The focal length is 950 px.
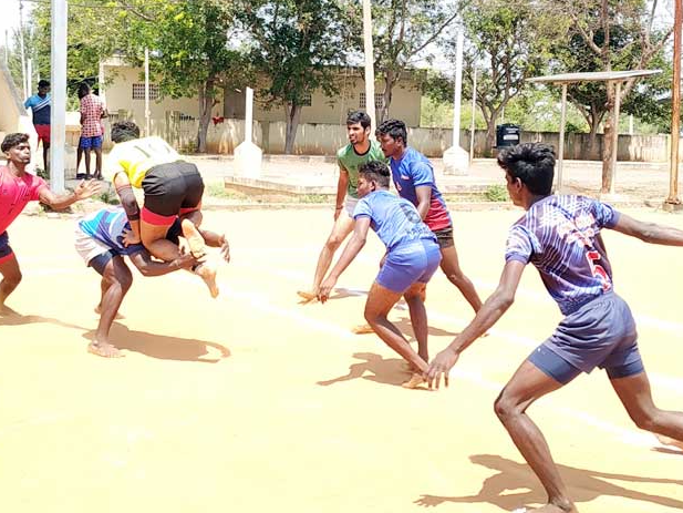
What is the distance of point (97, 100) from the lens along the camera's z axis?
55.9ft

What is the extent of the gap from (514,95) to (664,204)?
83.8ft

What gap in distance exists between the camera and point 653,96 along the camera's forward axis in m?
45.0

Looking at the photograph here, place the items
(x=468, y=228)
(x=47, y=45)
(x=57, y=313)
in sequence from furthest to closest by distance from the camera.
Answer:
(x=47, y=45) > (x=468, y=228) > (x=57, y=313)

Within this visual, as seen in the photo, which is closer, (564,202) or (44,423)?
(564,202)

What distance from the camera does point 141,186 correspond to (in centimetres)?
678

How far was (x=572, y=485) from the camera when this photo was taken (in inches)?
190

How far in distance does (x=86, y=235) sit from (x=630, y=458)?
4280 mm

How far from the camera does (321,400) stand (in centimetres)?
623

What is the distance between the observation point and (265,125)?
41.3 m

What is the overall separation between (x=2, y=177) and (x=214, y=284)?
1.97 meters

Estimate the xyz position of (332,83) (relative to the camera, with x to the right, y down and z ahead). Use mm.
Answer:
(-383, -7483, 41155)

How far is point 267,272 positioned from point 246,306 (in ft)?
5.77

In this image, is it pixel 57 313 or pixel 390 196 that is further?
pixel 57 313

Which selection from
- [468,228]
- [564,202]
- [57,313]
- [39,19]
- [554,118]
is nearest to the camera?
[564,202]

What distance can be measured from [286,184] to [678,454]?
13595 mm

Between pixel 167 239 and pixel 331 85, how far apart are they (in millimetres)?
34605

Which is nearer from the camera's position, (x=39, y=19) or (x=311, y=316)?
(x=311, y=316)

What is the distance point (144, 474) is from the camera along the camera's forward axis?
4.79 metres

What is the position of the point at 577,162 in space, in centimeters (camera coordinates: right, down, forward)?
(1038, -414, 4170)

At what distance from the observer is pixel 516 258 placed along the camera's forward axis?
4.17 metres

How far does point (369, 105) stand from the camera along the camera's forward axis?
2258 cm

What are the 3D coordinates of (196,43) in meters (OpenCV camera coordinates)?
(-5.52, -8.09, 36.19)
